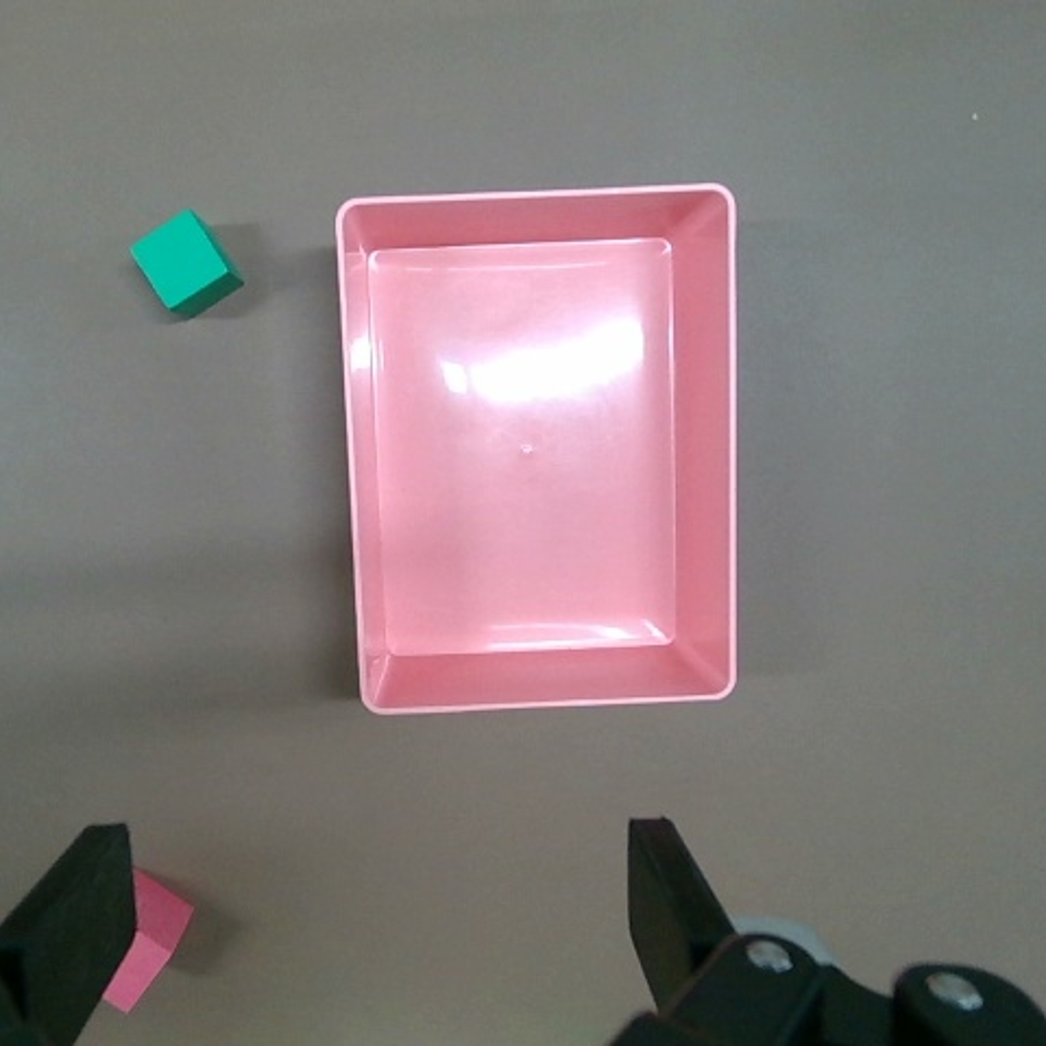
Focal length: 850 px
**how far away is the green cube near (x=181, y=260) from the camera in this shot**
I'd say 55.9 cm.

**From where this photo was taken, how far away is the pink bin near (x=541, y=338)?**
Its depth is about 60.8 cm.

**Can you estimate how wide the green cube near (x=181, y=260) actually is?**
About 5.1 cm, judging by the image.

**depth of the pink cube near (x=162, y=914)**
Depth: 64.8 cm.

